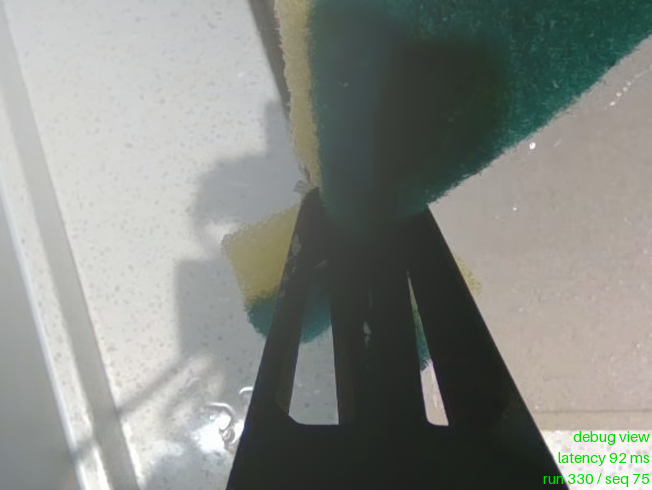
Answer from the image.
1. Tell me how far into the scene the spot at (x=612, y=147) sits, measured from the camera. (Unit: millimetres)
451 mm.
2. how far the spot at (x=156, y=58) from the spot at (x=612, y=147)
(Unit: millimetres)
302 mm.
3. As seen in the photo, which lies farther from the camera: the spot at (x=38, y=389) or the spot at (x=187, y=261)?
The spot at (x=187, y=261).
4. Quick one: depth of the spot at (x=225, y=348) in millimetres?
447 mm.
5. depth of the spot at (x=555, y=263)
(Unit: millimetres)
449 mm.
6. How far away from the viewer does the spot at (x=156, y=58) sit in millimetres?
476 mm.
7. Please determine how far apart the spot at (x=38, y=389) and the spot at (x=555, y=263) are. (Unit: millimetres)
315 mm.
